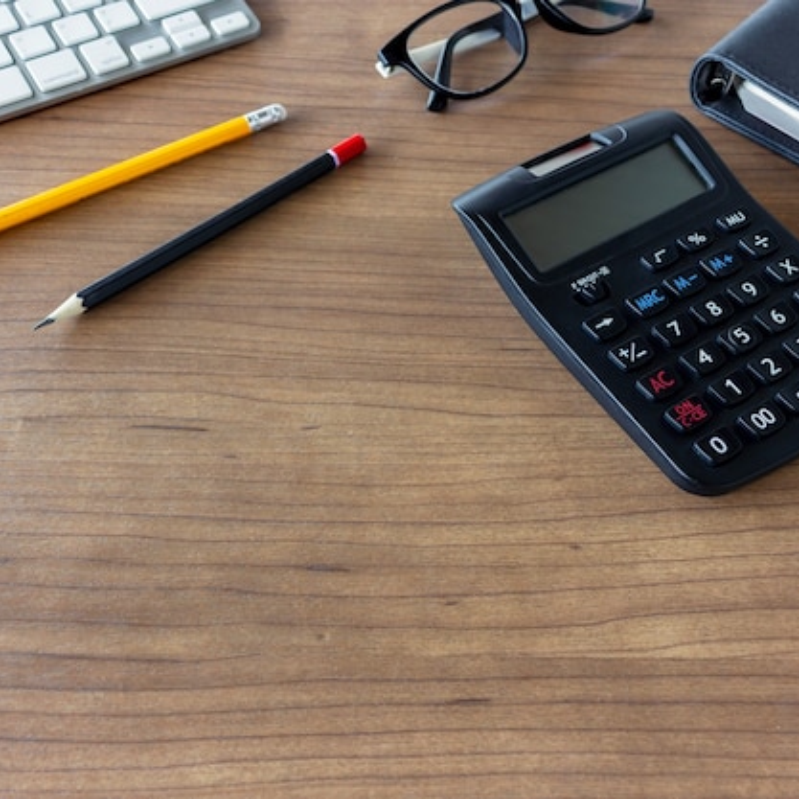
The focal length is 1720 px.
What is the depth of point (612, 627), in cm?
53.5
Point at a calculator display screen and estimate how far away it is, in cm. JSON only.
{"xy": [606, 205], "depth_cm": 61.1}
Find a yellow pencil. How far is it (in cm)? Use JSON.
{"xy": [66, 192], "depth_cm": 61.8}
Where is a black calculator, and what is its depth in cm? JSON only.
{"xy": [681, 303], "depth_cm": 58.6}
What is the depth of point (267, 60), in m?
0.671
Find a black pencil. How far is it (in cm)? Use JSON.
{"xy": [204, 230], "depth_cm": 61.1}
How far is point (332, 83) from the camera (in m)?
0.667
